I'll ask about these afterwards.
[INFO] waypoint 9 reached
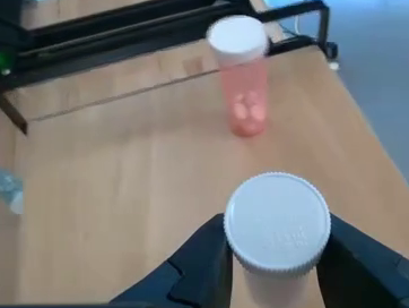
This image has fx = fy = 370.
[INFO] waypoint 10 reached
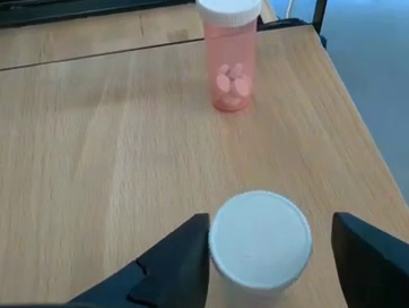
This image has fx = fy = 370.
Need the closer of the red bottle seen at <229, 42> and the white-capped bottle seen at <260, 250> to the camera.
white-capped bottle
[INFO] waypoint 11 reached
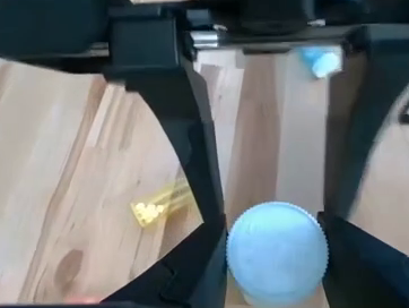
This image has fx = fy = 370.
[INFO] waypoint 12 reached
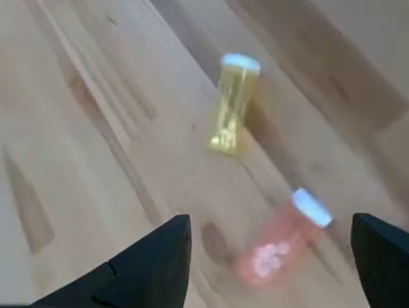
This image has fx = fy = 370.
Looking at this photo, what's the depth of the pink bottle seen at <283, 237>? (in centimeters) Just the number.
23.4
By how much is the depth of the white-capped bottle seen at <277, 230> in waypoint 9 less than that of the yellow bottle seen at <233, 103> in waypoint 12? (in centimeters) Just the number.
16.6
